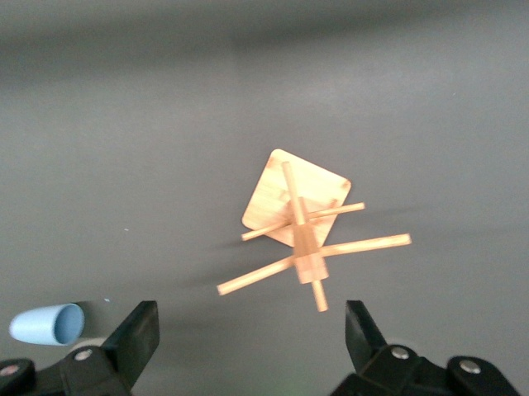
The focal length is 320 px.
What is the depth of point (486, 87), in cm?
57.4
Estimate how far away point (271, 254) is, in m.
0.636
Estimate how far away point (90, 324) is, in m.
0.679
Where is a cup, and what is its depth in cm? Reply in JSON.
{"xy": [55, 325], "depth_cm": 63.7}
